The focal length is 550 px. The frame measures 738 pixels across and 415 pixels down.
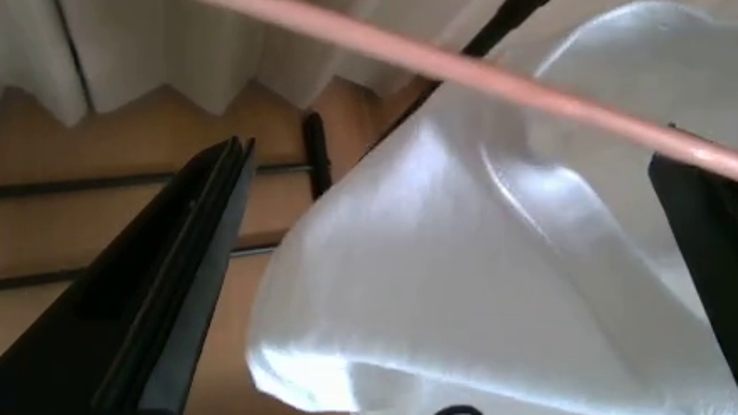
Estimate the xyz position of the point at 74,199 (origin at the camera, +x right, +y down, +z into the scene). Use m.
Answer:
(-0.550, -0.018, 1.073)

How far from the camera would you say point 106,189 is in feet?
3.595

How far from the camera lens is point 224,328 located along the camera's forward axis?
3.582 ft

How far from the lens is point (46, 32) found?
82.9 cm

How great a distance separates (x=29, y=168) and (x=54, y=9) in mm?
389

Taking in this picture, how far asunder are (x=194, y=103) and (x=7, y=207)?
0.390m

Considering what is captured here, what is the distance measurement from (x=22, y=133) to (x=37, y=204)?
0.143 m

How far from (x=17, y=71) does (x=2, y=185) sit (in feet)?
0.685

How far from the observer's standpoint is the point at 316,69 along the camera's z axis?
43.30 inches

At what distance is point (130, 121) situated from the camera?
114.3 cm

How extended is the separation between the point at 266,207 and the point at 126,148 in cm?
29.6

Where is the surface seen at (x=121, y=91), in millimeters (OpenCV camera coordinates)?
(-472, -224, 1076)

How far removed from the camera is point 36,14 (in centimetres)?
78.3

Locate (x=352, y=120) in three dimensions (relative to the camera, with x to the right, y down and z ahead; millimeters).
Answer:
(-39, -210, 1309)

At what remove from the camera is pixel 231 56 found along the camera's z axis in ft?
3.318

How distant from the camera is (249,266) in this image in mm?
1138

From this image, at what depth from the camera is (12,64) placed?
3.186ft

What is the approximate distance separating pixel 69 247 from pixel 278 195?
0.394 m
